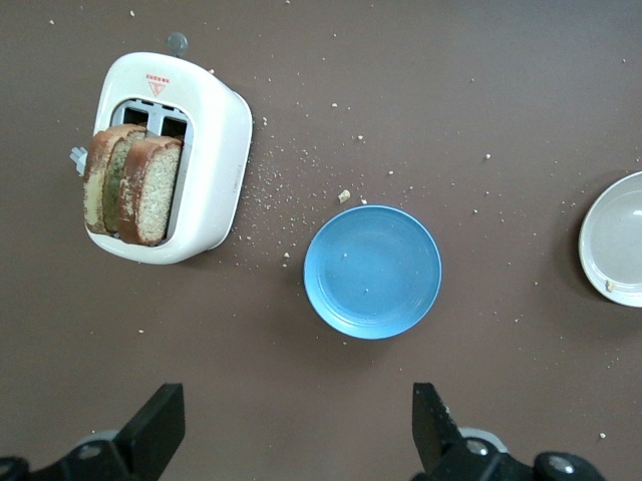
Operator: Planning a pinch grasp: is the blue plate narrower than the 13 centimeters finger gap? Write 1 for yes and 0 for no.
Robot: 0
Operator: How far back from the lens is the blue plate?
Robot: 57.3 centimeters
